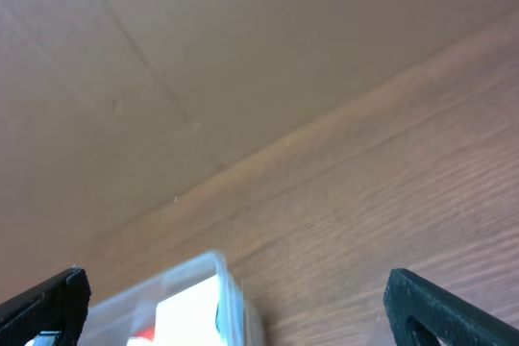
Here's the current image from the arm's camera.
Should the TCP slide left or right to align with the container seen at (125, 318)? Hmm, left.
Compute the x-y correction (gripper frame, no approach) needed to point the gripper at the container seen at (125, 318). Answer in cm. You'd move 13.3 cm left and 25.0 cm down.
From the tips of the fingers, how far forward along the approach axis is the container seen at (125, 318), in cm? Something like 19.8 cm.
